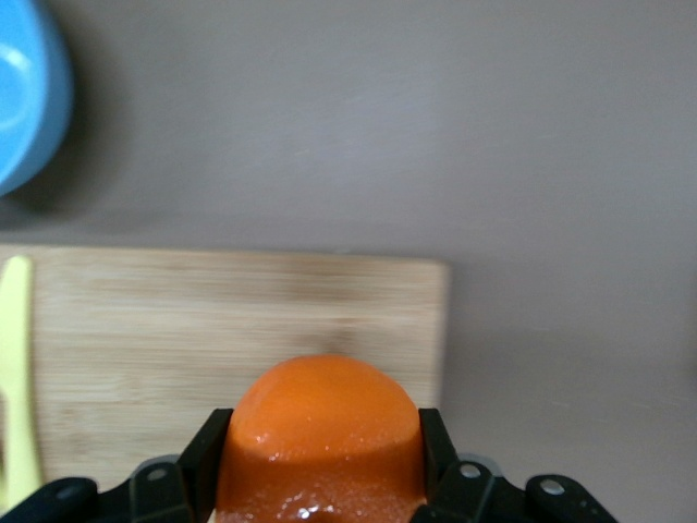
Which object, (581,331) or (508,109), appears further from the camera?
(581,331)

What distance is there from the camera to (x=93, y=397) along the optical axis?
240 millimetres

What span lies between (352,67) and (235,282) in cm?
13.7

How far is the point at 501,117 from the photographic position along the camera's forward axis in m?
0.244

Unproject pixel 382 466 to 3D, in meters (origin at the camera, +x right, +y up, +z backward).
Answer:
(0.009, -0.060, -0.126)

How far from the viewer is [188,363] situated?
240 mm

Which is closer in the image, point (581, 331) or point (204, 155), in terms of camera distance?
point (204, 155)

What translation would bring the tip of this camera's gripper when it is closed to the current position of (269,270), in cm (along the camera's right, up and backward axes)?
(-3.6, 6.0, -7.1)

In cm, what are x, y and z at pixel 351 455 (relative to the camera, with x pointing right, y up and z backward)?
(0.0, -5.6, -12.4)

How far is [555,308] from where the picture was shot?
0.263m

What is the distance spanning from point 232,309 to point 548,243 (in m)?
0.192

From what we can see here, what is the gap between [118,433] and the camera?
244 millimetres

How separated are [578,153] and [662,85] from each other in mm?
62

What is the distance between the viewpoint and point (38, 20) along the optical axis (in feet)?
0.575

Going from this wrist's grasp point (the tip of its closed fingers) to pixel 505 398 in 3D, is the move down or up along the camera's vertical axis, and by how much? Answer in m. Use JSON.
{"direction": "down", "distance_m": 0.023}

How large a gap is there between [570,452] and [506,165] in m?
0.194

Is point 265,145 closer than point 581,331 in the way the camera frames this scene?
Yes

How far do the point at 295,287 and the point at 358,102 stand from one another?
0.110 metres

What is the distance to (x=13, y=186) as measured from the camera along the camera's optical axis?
19.6 centimetres

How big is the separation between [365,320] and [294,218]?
7.2cm

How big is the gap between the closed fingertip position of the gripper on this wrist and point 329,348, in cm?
8.0

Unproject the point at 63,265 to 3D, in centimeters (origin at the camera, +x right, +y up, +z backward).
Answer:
(-15.7, 0.0, -22.8)

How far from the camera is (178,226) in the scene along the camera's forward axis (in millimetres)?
242

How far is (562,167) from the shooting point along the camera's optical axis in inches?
9.86

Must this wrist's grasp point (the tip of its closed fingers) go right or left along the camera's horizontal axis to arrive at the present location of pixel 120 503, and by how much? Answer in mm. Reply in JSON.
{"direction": "left", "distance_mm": 48}
